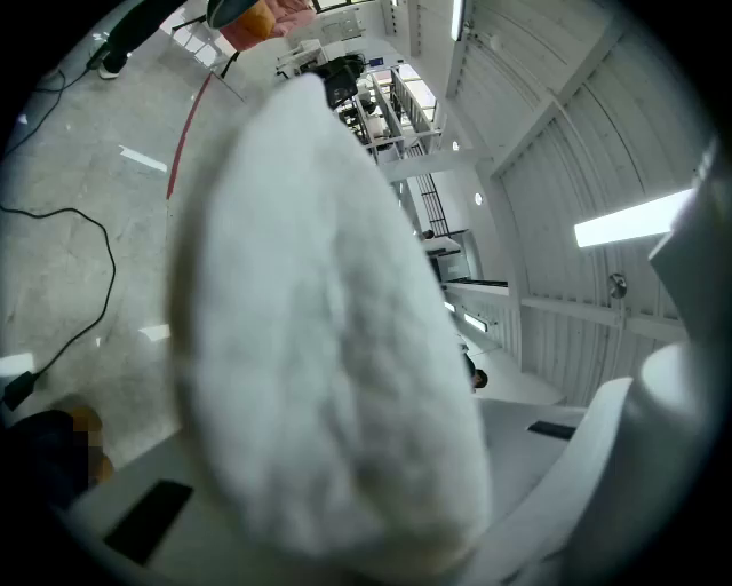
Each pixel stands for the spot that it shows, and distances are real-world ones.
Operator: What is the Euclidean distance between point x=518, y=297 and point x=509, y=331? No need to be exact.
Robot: approx 3 ft
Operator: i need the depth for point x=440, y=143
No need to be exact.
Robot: I'd estimate 19 ft.
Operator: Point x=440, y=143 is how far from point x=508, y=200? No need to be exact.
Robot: Close to 22 ft.
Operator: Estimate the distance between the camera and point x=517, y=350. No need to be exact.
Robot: I'd say 7 ft.
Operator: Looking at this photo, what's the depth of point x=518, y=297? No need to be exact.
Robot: About 6 ft from the camera.
